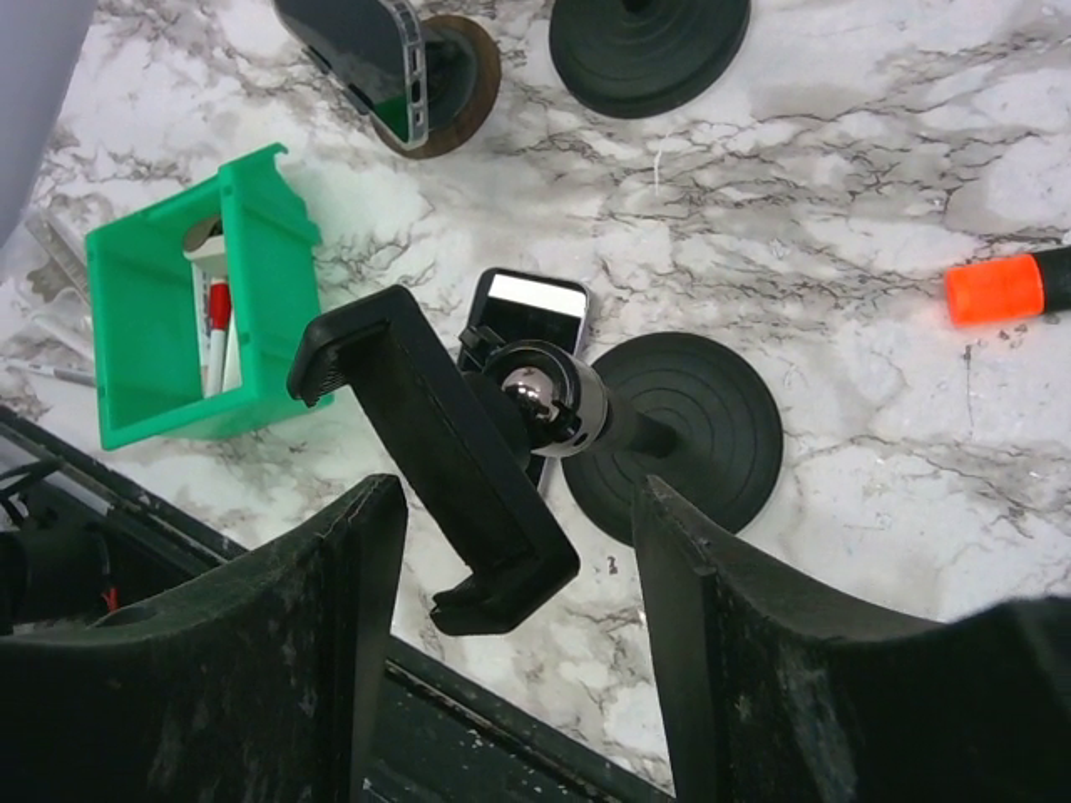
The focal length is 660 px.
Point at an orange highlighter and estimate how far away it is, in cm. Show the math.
Location: (1024, 285)
Opposite edges: (1005, 257), (1017, 317)
Span in pixels = sqrt((1017 - 1005)^2 + (317 - 257)^2) = 61 px
Real span: about 2.6 cm
Depth = focal length * real span / span in pixels = 660 * 2.6 / 61 = 28.1 cm
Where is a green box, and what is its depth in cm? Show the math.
Location: (151, 393)
Opposite edges: (92, 304), (316, 288)
Span in pixels = sqrt((316 - 92)^2 + (304 - 288)^2) = 225 px
Real span: about 13.3 cm
Depth = focal length * real span / span in pixels = 660 * 13.3 / 225 = 39.0 cm
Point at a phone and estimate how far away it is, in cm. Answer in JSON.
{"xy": [522, 305], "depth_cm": 37.0}
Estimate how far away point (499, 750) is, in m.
0.358
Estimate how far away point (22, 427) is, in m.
0.535
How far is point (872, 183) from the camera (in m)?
0.319
